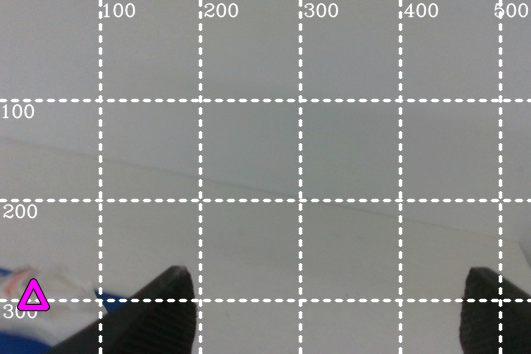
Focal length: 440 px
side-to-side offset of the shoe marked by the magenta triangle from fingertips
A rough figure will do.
23 centimetres to the left, more or less.
